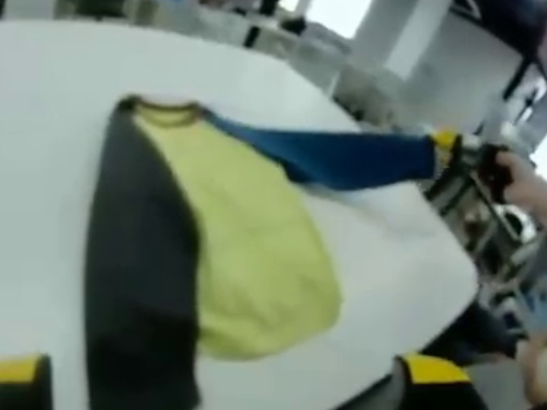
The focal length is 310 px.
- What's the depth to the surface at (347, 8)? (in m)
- That's 4.459m.
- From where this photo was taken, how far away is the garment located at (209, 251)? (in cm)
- The camera is 30.6cm from the garment located at (209, 251).
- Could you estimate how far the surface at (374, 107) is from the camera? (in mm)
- Roughly 3325mm from the viewpoint.
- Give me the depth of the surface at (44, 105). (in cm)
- Maybe 38.0cm.
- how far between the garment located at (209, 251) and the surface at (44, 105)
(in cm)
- They're about 37.1cm apart.
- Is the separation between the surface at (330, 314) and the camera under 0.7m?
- yes
